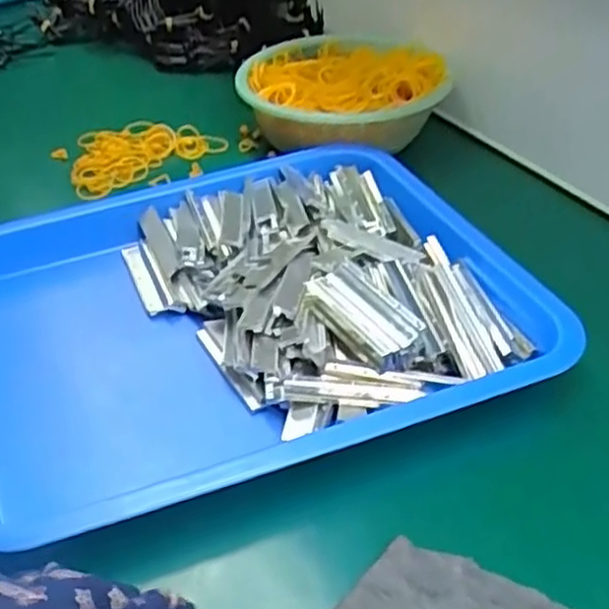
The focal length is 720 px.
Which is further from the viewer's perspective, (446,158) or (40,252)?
(446,158)

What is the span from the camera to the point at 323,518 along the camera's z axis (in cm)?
39.8

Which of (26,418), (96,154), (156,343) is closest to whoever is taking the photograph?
(26,418)

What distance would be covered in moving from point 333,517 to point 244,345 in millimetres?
131

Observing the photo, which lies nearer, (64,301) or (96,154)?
(64,301)

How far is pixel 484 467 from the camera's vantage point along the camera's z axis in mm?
429

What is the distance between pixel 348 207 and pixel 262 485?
0.873 ft

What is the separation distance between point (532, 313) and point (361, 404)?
12.7cm

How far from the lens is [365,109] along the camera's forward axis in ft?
2.13

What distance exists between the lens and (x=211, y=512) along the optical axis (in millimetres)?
386

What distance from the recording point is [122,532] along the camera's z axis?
36.5 centimetres

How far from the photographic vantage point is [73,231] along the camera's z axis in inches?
22.26

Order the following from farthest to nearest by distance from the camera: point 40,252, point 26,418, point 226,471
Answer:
point 40,252 → point 26,418 → point 226,471

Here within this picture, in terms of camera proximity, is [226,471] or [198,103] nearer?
[226,471]

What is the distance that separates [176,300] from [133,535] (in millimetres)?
199

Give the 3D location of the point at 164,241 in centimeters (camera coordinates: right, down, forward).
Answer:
(-10.8, -4.7, 56.0)

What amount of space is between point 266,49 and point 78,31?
0.34m

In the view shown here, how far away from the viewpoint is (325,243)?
1.776ft

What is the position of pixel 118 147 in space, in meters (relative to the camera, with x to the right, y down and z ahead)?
(-0.181, -0.150, 0.710)

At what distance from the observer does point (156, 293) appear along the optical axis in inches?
20.72

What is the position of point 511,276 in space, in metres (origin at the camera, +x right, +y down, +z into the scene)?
(0.131, -0.015, 0.496)

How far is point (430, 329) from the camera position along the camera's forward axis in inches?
17.31

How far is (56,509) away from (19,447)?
7.4cm
